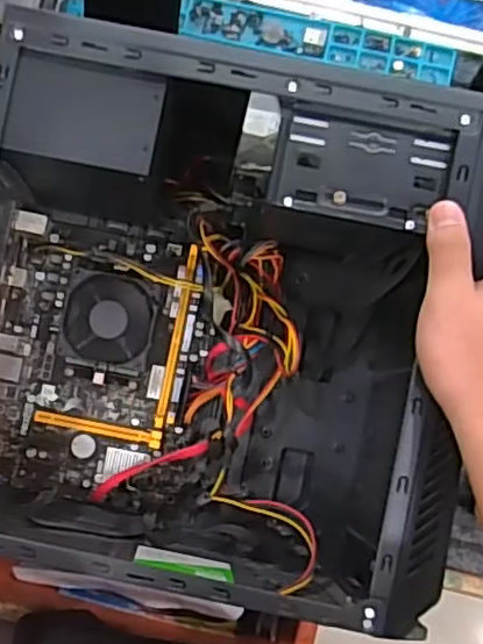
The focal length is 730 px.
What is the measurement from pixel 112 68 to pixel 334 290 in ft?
0.831

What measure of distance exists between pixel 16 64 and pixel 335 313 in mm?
311

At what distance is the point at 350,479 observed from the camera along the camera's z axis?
0.613 meters

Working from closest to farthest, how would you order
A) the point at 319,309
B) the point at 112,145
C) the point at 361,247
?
the point at 112,145 → the point at 361,247 → the point at 319,309

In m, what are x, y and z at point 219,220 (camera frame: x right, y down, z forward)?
(-0.020, -0.081, 0.598)

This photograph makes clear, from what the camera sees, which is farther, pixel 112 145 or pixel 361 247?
pixel 361 247

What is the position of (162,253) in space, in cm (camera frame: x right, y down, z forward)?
(-6.8, -5.5, 60.8)

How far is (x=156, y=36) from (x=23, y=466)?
1.124ft

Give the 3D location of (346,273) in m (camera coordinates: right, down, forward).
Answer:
(0.083, -0.038, 0.614)

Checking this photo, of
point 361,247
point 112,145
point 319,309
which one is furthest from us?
point 319,309

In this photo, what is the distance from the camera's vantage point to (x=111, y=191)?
23.75 inches

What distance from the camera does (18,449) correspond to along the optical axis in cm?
58.3

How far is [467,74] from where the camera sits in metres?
0.675

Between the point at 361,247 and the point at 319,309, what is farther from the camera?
the point at 319,309

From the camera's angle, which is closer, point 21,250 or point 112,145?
point 112,145

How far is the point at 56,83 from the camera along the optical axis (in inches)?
18.70

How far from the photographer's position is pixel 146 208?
2.014 ft

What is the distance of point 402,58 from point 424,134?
0.207 metres

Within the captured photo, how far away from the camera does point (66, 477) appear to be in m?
0.583

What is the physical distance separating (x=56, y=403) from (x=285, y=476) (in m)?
0.205

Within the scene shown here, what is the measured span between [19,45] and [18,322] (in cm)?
22.2

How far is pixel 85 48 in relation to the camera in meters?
0.476

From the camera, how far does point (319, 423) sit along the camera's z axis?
61.9 cm
